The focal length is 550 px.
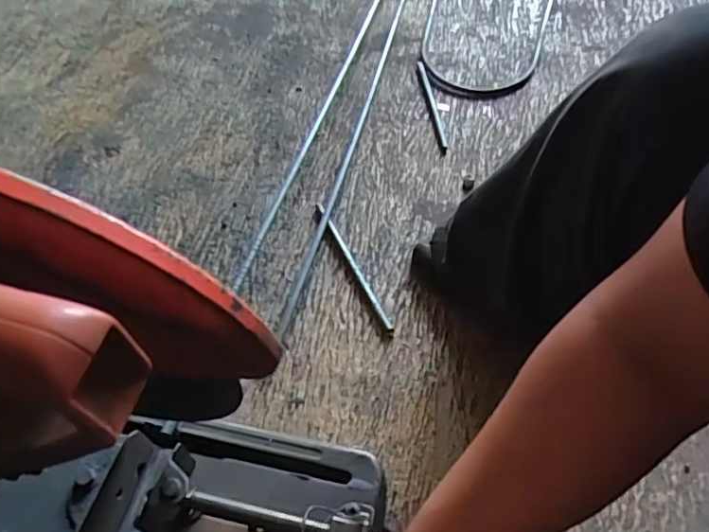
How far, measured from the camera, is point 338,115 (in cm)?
99.9

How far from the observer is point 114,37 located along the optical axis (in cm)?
116.8

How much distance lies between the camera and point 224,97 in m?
1.041

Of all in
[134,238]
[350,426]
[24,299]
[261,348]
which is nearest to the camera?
[24,299]

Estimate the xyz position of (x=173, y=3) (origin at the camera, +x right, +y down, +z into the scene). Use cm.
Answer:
(-41.3, -59.9, 125.1)

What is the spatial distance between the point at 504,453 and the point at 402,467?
33.0 centimetres

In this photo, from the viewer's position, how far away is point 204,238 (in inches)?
33.08

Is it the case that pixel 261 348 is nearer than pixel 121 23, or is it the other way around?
pixel 261 348

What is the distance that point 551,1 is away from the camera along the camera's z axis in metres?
1.221

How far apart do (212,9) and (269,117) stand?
0.427 m

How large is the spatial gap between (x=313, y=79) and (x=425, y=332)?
57.8 centimetres

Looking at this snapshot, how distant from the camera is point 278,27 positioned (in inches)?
46.60

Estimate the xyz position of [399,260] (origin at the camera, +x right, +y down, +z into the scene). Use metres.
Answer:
(0.067, -0.008, 0.813)

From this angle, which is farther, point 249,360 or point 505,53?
point 505,53

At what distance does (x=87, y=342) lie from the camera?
18.4 cm

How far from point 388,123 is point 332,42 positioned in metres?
0.280

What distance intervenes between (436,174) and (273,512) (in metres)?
0.592

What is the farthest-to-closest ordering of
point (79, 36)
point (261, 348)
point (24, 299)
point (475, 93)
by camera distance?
point (79, 36) > point (475, 93) > point (261, 348) > point (24, 299)

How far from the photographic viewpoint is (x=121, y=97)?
41.51 inches

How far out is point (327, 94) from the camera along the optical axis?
102.5cm

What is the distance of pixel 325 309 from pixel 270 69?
576 millimetres

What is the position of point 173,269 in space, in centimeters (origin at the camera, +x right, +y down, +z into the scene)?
(-9.6, 0.2, 29.1)

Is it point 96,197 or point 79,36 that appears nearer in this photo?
point 96,197
